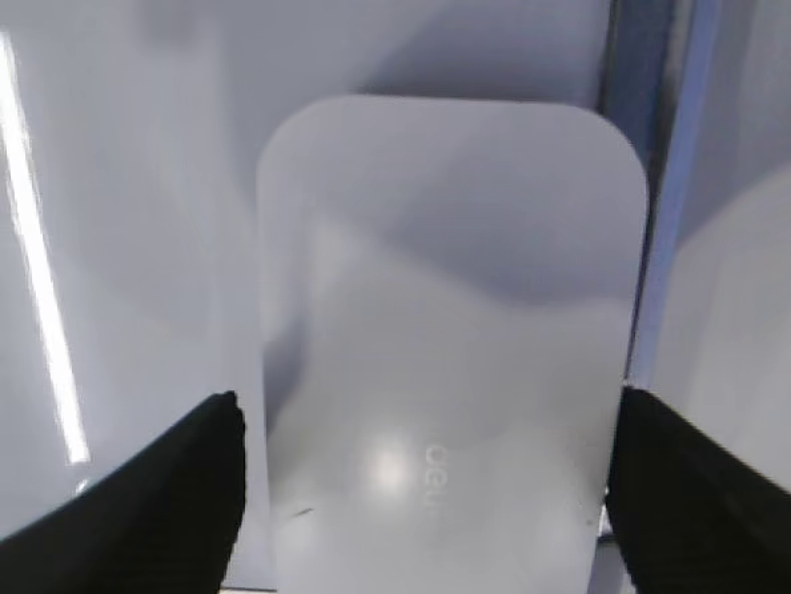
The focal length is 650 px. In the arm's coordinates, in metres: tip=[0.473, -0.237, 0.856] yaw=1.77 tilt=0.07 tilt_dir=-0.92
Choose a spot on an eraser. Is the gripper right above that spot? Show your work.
Eraser: pixel (446, 361)
Spot straight below the gripper: (422, 432)
Gap right in the image ≈ 0.004 m
Gap up in the image ≈ 0.018 m
Image right, in the arm's axes = (cos(yaw), sin(yaw)) = (cos(1.77), sin(1.77)) = (-0.198, 0.980)
Image up, in the arm's axes = (-sin(yaw), cos(yaw)) = (-0.980, -0.198)
Move = gap right × image right + gap up × image up = 0.004 × (-0.198, 0.980) + 0.018 × (-0.980, -0.198) = (-0.018, 0.000) m
New position = tip + move = (0.473, -0.237) + (-0.018, 0.000) = (0.455, -0.237) m
Length of the move = √((-0.018)² + 0.000²) = 0.018 m
Lined up (within 0.02 m)? 0.018 < 0.02, so yes
